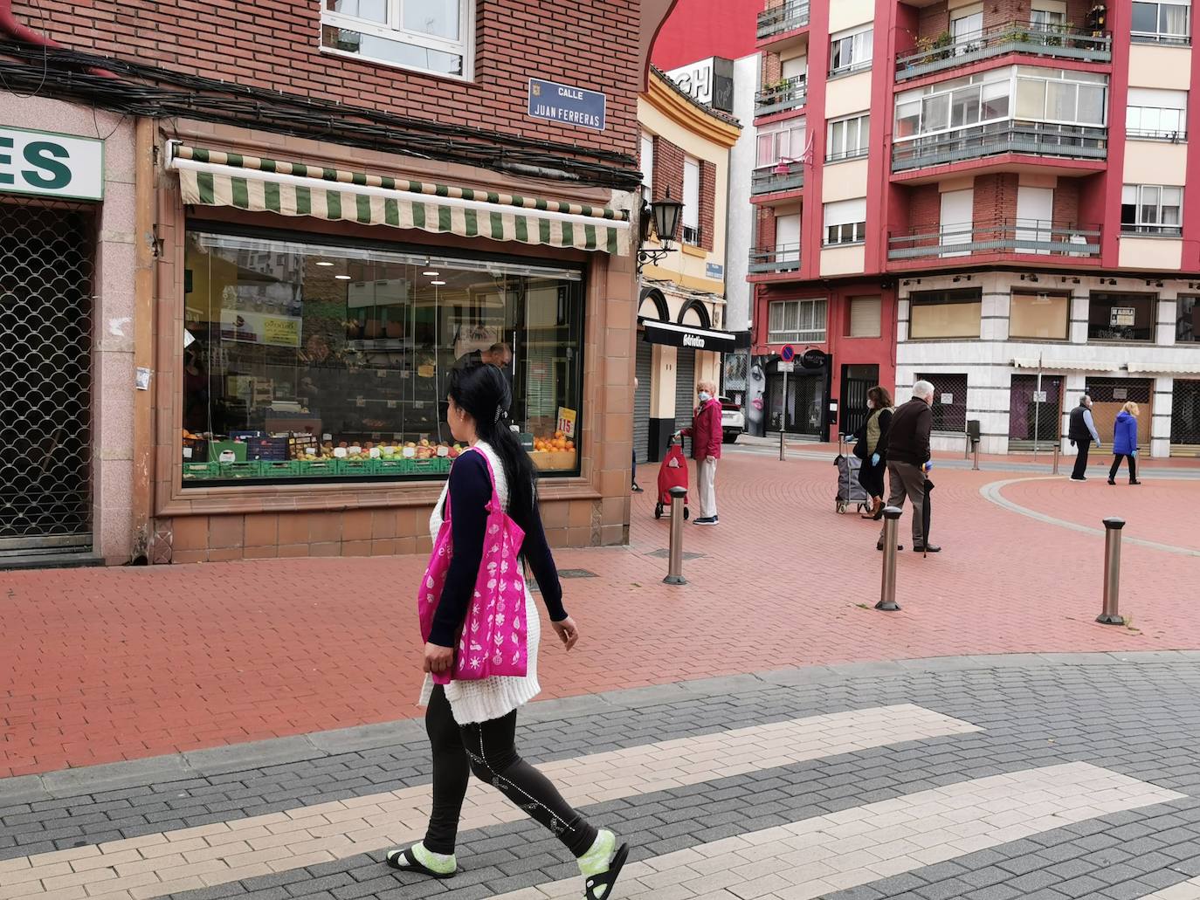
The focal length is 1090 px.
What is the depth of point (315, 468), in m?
10.406
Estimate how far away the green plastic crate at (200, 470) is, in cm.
960.9
